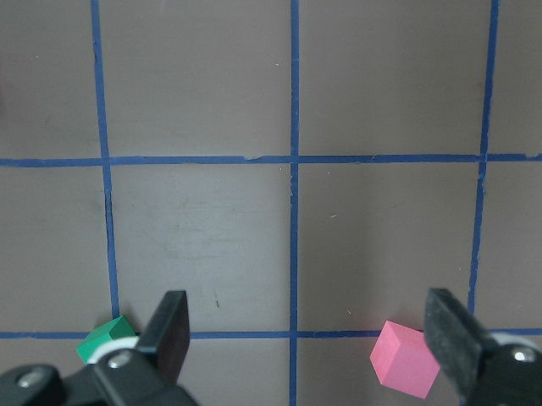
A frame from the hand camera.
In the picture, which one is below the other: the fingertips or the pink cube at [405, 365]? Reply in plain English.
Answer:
In the picture, the pink cube at [405, 365] is below the fingertips.
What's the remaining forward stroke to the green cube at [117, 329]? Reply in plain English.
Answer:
Close to 30.7 centimeters.
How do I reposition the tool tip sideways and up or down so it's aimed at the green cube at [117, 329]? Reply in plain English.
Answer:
It needs 22.3 centimeters left and 19.2 centimeters down.
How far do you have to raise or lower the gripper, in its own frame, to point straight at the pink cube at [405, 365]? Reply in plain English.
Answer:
You'd move 21.9 centimeters down.
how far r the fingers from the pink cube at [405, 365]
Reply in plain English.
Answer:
That's about 37.8 centimeters.
